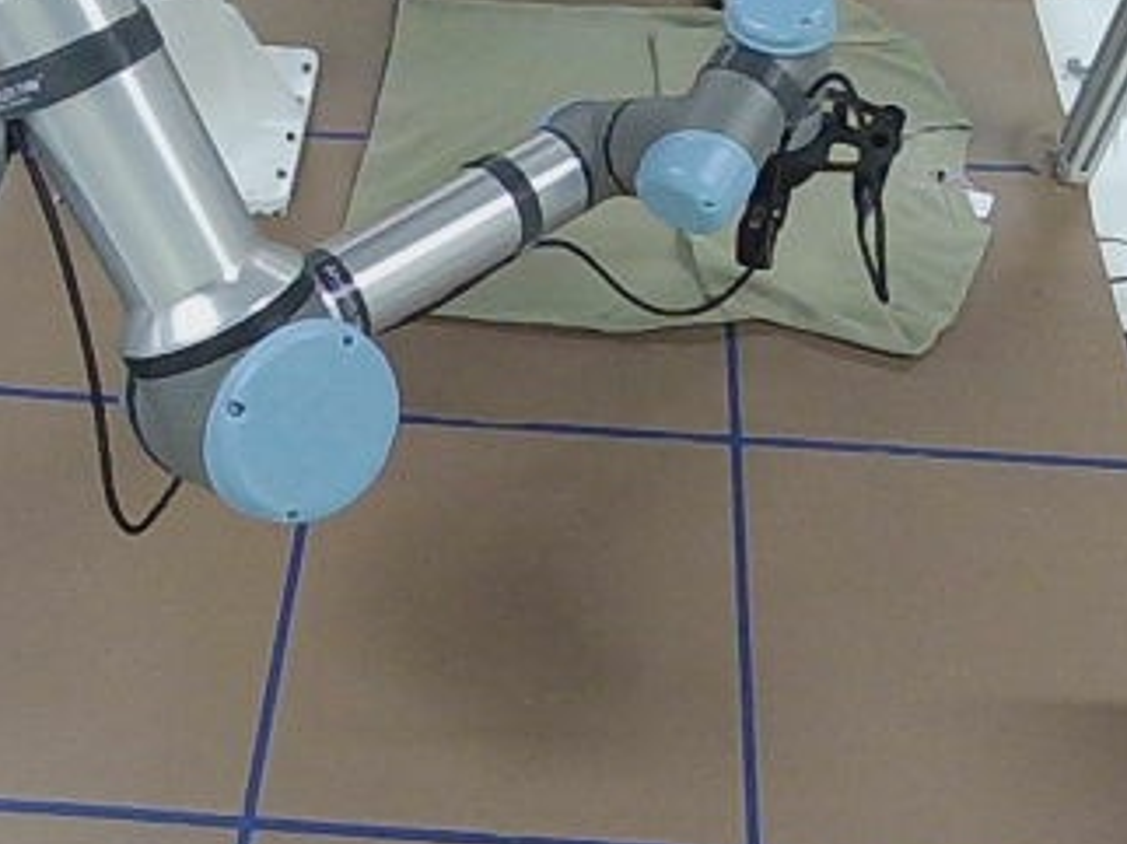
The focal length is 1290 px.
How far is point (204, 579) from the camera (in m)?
1.149
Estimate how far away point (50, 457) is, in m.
1.222
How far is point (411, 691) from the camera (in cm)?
108.5
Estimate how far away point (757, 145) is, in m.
0.911
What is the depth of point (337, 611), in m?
1.126
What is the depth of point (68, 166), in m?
0.654
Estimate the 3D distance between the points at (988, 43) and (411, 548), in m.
0.991
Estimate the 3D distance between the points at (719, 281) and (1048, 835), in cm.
60.7
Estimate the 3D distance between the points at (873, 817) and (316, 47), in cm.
107.5
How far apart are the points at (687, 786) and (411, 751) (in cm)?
22.5
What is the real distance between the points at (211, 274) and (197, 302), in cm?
1.7
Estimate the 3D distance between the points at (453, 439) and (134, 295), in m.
0.564
